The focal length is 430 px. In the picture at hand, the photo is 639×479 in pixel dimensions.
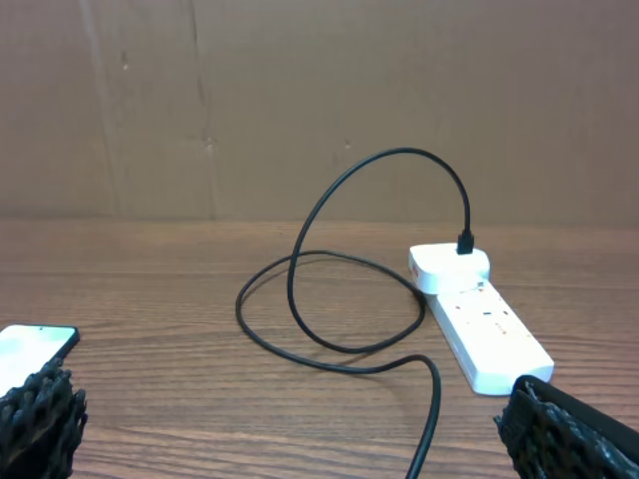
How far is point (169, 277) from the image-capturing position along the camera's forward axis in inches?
19.35

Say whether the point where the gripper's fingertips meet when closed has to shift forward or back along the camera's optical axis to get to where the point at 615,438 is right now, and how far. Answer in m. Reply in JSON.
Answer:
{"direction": "back", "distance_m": 0.027}

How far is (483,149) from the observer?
1.913ft

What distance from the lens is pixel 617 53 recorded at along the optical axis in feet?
1.73

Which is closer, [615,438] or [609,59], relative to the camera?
[615,438]

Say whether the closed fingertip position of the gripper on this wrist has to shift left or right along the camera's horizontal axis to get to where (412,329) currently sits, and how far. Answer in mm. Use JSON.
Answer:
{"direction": "right", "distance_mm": 90}

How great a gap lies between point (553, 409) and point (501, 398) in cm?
28.3

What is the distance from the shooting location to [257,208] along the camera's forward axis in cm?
63.5

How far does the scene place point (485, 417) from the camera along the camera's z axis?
12.49 inches

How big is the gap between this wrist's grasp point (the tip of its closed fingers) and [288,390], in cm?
25.7

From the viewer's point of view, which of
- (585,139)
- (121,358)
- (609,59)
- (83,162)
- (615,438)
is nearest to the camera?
(615,438)

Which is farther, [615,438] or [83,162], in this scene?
[83,162]

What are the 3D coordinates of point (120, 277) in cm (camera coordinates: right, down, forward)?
(-23.2, 4.4, 49.1)

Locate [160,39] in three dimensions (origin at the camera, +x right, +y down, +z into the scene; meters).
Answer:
(-0.203, -0.255, 0.537)

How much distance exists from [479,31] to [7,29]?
600 mm

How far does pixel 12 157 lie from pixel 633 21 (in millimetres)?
836

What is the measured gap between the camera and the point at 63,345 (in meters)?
0.37

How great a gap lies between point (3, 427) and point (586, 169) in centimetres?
67.4

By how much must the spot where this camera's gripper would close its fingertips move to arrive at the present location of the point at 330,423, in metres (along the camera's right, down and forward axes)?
(0.012, 0.098, 0.216)

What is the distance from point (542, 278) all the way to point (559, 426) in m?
0.46

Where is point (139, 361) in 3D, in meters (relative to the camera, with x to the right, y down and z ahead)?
(-0.156, 0.105, 0.365)

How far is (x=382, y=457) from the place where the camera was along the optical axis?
287 millimetres

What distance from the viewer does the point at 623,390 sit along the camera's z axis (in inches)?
13.47

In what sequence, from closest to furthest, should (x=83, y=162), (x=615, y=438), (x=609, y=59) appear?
(x=615, y=438)
(x=609, y=59)
(x=83, y=162)

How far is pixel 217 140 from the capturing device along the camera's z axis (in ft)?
1.95

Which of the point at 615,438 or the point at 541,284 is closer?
the point at 615,438

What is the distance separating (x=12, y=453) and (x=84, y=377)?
32.3 centimetres
